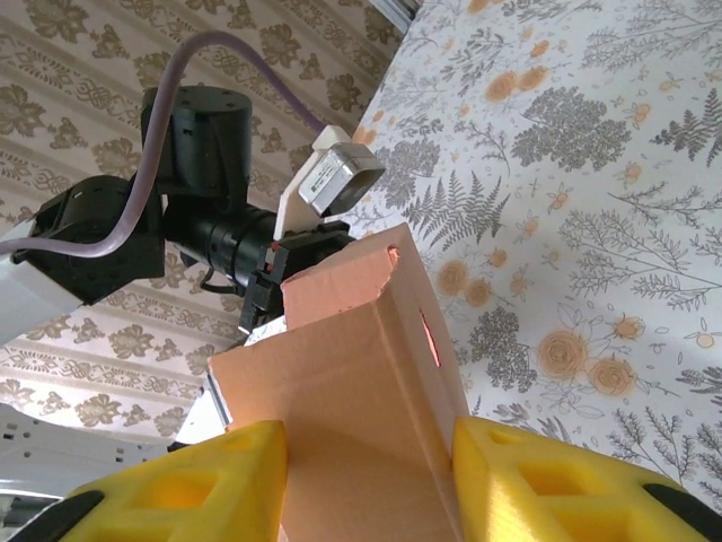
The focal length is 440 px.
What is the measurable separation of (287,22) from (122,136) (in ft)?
1.040

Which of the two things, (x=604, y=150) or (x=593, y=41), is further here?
(x=593, y=41)

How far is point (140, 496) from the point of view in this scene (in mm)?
64

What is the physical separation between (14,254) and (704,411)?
1.496ft

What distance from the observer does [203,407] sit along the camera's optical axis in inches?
32.18

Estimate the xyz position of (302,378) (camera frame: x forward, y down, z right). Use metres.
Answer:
(0.087, 0.021, -0.012)

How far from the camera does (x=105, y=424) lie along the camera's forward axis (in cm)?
78.6

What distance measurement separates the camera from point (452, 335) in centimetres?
44.9

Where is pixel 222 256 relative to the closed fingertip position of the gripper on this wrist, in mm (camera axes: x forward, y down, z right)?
(216, -45, -101)

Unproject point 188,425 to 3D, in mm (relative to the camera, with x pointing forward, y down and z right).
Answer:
(842, 297, -337)

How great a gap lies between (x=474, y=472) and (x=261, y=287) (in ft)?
0.686

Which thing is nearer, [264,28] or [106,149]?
[106,149]

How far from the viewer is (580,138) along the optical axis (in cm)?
41.6

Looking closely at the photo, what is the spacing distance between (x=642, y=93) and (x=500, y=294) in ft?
0.710

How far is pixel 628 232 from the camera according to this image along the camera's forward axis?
35.3 cm

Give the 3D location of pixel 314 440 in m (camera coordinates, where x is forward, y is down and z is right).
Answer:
(0.089, 0.035, -0.010)

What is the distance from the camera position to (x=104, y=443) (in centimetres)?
45.9

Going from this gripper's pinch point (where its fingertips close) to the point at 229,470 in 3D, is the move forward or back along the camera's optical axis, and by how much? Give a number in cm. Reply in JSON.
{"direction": "back", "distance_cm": 2.4}

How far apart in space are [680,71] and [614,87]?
0.173ft

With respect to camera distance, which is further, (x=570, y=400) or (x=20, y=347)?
(x=20, y=347)

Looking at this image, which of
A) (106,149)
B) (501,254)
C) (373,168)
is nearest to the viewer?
(373,168)

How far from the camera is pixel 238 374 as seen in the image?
0.287 ft

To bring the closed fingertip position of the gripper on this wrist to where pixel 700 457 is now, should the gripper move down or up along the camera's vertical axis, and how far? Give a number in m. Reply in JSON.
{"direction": "down", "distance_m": 0.082}

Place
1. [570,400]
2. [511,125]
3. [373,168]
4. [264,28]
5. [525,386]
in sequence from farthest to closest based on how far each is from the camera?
1. [264,28]
2. [511,125]
3. [525,386]
4. [570,400]
5. [373,168]

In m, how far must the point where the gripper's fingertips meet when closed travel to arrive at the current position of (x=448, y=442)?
0.017

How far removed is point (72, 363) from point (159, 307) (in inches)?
6.29

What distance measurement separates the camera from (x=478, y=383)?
0.408 m
